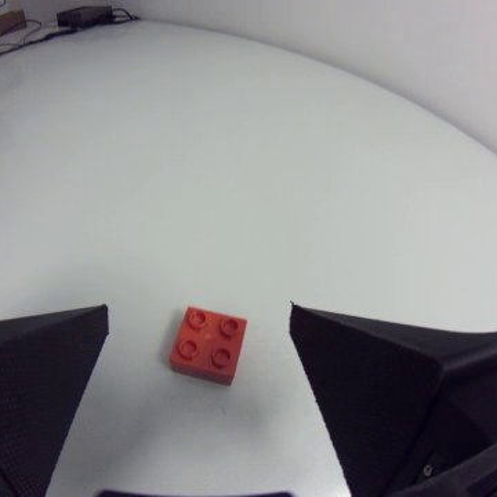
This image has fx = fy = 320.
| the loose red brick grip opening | 3.2 centimeters |
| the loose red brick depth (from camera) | 14.5 centimeters |
